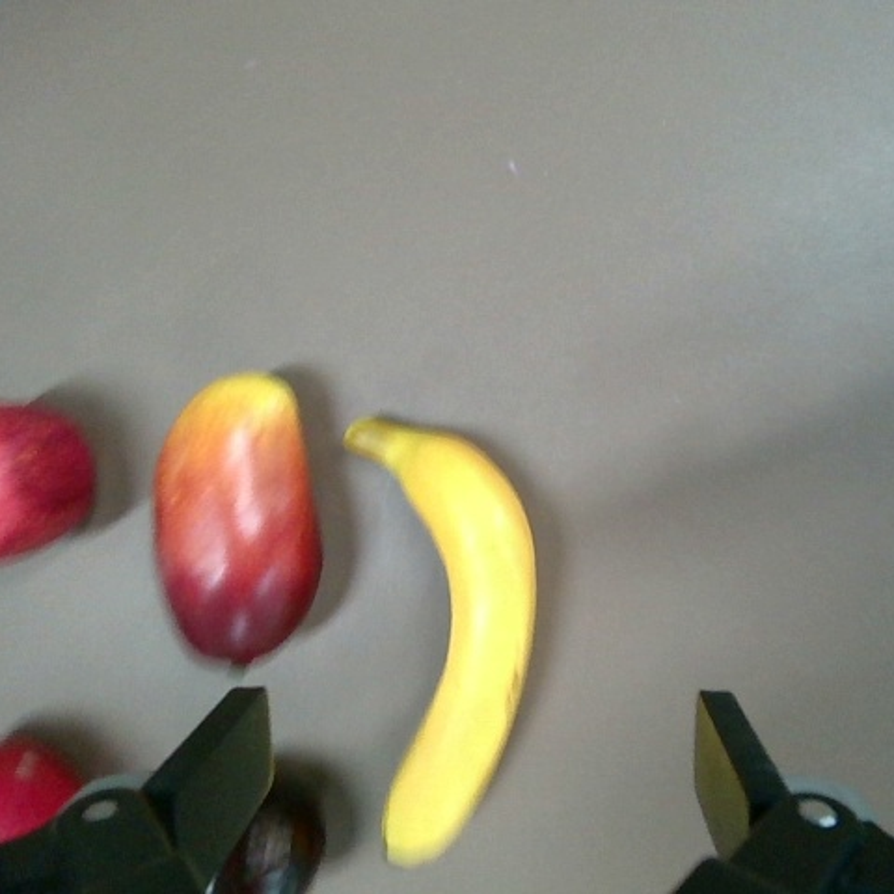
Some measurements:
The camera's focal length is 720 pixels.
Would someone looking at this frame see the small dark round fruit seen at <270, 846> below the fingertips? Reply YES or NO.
YES.
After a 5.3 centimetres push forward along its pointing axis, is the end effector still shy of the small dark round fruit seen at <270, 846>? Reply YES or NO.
YES.
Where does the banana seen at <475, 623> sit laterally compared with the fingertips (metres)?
Left: 0.010 metres.
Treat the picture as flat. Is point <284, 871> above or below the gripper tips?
Below.
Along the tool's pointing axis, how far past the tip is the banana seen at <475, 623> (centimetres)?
12.0 centimetres.
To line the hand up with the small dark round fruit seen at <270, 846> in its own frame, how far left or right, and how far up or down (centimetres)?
Left: 9.4 centimetres / down: 10.7 centimetres.
